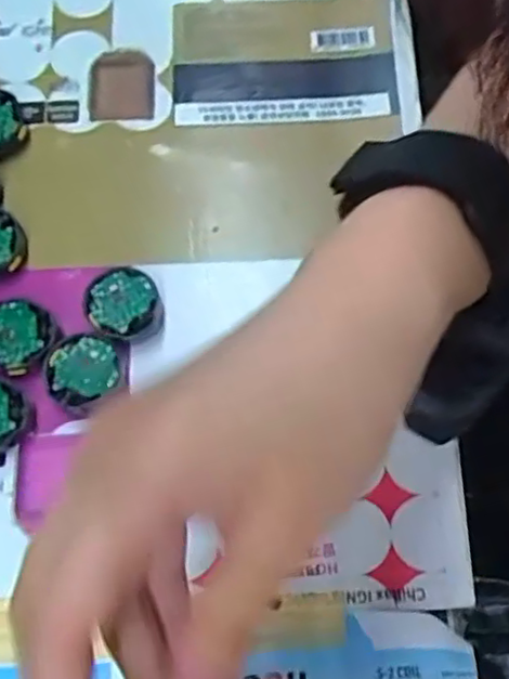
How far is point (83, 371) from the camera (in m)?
0.269
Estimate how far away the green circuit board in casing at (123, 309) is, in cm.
28.3
